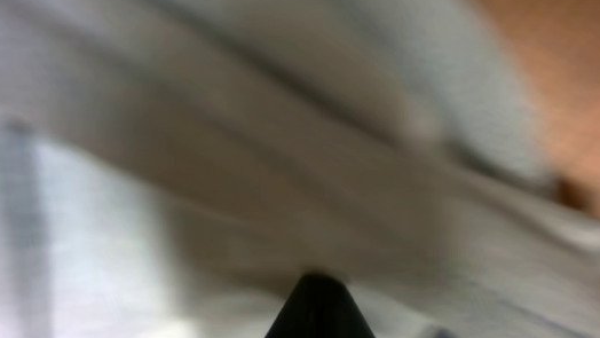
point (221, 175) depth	0.08 m
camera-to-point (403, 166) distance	0.08 m
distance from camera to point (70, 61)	0.07 m
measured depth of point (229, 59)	0.07 m
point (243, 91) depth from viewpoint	0.08 m
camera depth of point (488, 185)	0.08 m
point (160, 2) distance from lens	0.07 m
